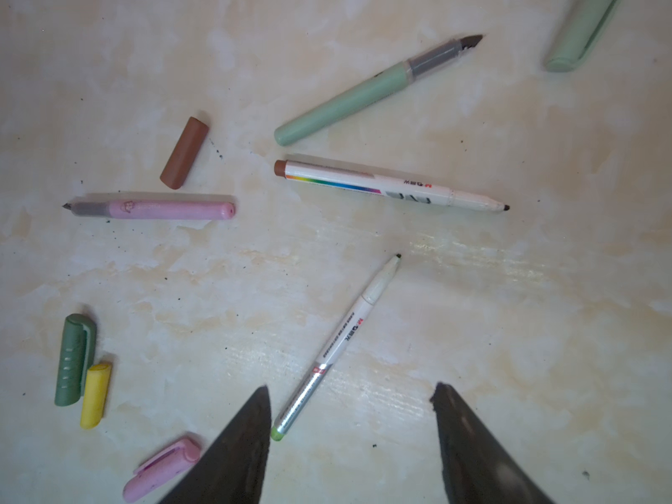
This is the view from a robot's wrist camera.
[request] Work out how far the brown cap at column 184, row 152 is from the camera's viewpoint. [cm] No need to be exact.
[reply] 17 centimeters
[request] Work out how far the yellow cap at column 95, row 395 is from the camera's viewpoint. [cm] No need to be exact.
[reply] 19 centimeters
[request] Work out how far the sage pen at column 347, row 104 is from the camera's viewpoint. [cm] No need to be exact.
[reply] 16 centimeters
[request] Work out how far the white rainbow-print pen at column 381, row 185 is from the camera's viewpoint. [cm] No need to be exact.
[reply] 15 centimeters
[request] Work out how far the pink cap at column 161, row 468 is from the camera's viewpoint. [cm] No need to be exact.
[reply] 18 centimeters
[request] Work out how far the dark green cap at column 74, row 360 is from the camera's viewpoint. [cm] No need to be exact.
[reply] 19 centimeters
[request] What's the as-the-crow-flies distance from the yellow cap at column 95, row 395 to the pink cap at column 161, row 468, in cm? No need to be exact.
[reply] 6 centimeters
